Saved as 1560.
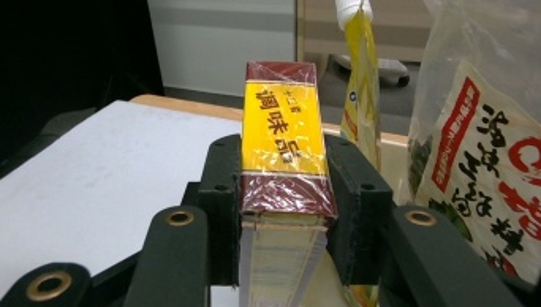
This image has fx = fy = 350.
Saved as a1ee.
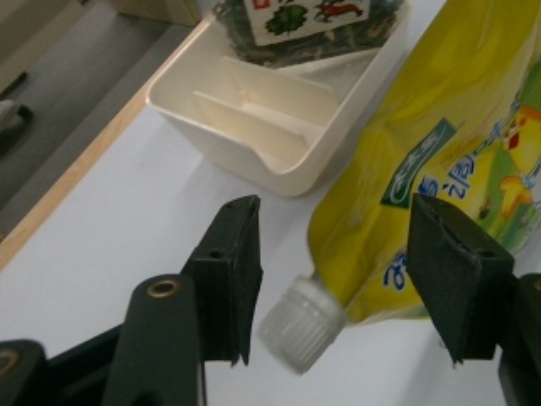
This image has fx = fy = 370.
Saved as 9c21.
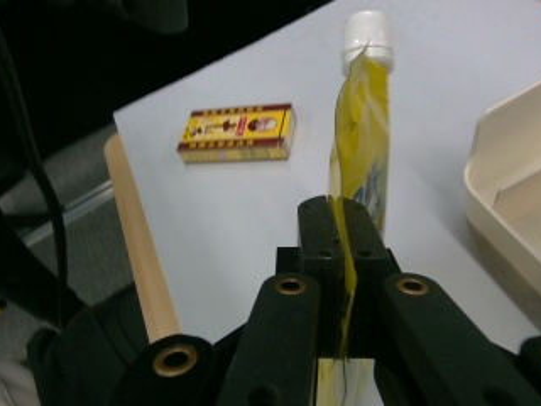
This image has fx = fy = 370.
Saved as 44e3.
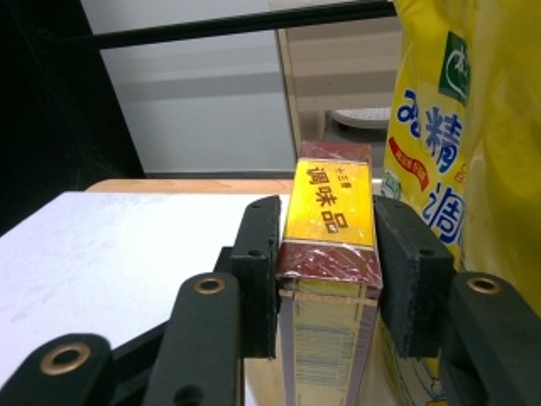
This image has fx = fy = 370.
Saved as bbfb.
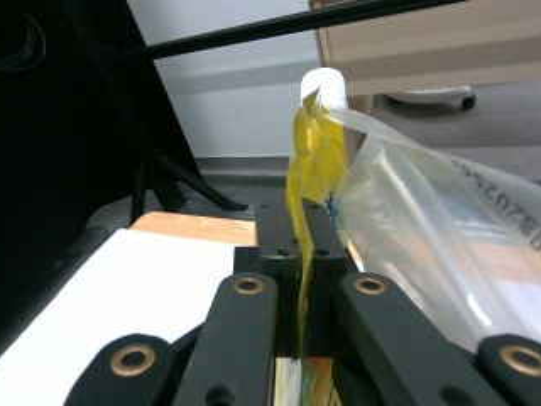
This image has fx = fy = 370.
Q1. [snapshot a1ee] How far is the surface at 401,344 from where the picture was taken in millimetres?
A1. 239 millimeters

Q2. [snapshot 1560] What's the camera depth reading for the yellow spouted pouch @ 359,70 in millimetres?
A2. 178 millimeters

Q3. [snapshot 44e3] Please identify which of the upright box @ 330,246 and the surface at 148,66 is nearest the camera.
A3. the upright box @ 330,246

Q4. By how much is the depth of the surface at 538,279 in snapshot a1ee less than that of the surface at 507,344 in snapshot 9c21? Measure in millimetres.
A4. 162 millimeters

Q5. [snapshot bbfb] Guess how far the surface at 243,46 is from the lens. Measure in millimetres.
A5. 1344 millimeters

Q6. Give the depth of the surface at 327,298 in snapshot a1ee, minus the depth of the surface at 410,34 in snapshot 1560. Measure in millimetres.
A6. -1178 millimeters

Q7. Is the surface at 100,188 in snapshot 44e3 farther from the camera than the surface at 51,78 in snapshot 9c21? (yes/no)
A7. no

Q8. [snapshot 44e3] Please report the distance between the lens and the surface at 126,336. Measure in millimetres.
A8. 270 millimeters

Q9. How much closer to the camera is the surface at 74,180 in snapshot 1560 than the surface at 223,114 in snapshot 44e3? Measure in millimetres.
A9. 1033 millimeters

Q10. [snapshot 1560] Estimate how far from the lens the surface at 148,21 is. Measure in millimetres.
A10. 1322 millimeters

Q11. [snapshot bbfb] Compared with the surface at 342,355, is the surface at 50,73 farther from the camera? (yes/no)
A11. yes

